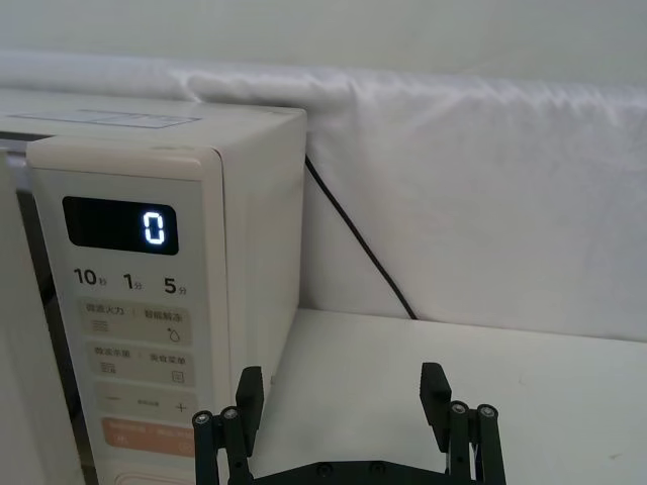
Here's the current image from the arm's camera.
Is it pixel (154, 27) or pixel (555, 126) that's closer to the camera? pixel (555, 126)
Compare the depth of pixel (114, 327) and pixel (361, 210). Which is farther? pixel (361, 210)
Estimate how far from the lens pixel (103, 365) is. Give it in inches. 8.3
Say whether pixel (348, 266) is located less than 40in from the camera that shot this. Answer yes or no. yes
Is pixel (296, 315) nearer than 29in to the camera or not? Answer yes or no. yes
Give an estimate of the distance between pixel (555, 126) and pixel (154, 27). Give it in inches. 20.1
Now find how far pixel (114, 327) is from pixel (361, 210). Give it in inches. 12.7
